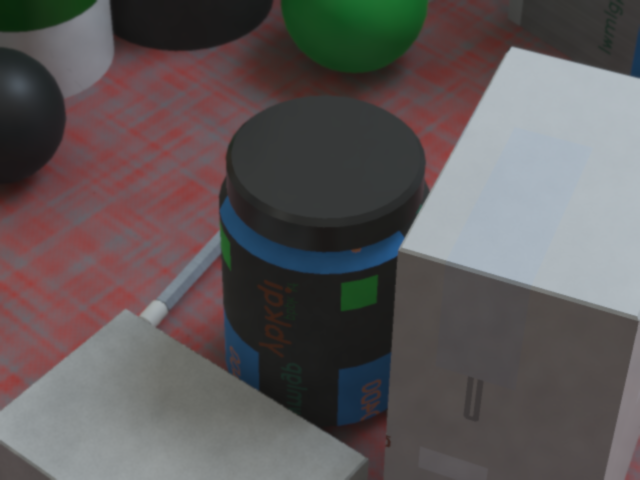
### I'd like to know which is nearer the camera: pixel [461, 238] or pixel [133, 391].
pixel [461, 238]

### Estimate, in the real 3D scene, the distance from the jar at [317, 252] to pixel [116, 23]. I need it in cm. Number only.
26.6

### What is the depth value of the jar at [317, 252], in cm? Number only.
50.6

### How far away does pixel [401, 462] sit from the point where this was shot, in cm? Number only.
47.3

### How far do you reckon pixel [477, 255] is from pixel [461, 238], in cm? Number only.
0.7

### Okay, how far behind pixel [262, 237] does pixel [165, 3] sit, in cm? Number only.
20.0

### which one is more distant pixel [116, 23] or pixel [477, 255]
pixel [116, 23]

